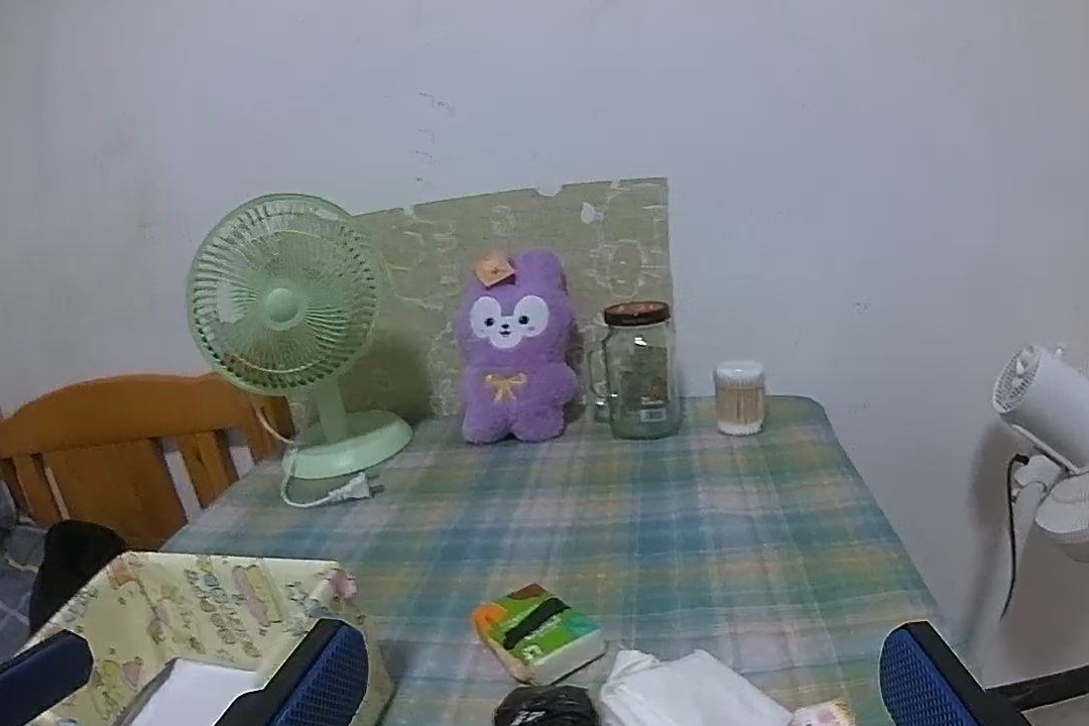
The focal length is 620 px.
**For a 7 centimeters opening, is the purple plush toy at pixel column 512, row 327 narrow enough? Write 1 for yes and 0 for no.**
0

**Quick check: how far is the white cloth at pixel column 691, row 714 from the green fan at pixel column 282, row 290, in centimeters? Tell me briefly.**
~53.3 centimeters

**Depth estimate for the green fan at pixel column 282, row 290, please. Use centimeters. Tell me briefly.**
Maybe 53.2 centimeters.

